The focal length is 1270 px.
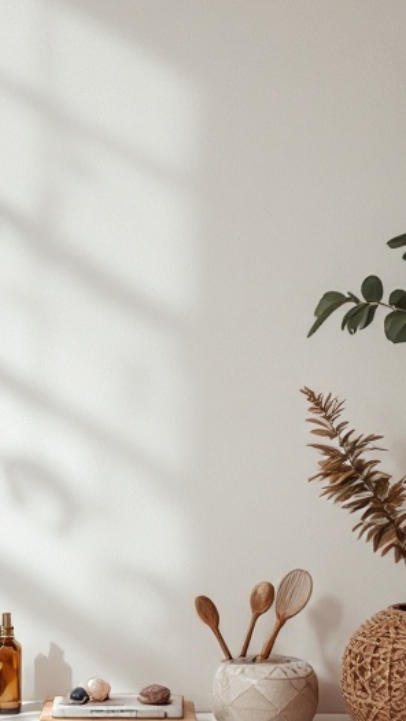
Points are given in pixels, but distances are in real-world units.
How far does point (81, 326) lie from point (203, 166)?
1.42 ft

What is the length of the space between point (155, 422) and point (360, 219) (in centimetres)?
62

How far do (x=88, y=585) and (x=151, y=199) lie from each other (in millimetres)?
846

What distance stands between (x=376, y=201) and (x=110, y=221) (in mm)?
577

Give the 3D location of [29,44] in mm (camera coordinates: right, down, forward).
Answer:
(-380, -690, 2771)

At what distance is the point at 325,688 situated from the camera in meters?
2.72

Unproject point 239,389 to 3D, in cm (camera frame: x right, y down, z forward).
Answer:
(8, 6, 274)

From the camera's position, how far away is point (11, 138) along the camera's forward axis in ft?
9.06

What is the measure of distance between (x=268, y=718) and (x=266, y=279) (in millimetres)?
920

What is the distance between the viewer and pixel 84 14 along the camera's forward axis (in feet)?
9.10

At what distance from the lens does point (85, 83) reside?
9.07 feet

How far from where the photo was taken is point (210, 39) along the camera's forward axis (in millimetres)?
2774

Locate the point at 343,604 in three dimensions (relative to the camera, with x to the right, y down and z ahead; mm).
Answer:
(301, 523, 2721)

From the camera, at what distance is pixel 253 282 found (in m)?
2.75

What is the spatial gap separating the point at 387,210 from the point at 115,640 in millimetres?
1097

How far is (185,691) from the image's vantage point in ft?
8.92

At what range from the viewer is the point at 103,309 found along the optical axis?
9.00 feet

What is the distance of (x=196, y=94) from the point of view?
2.76 meters
